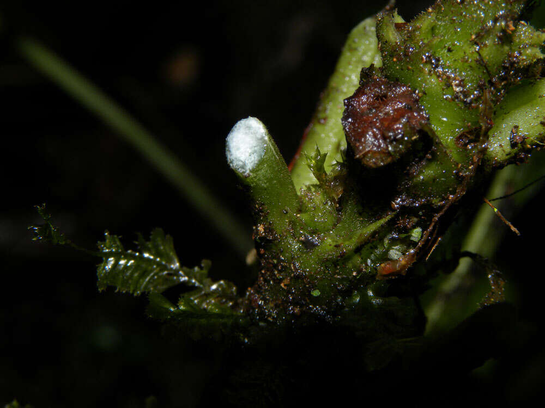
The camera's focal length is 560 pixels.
Input: Is it more than 4 cm from the camera to the serrated leaf at x=146, y=265? Write 1 for yes and 0 for no.
Output: 1
Input: How far away does the small twig at x=502, y=217 sit from the point where this was shot? (Unit: cm) Digits only.
Output: 7.6
Input: Find the distance between the point at x=482, y=22 and the camera. (Unit: cm) Digits only.
Output: 6.8
Input: From where this photo was taken, how far away is the point at x=371, y=117? (Unit: cm) Digits only.
Output: 6.8
Input: quick q: the point at x=437, y=140 under 5 cm from the cam? Write 1 for yes and 0 for no.
Output: 0
Input: Depth to the point at x=491, y=61, please. (Unit: cm) Digits only.
Output: 6.8
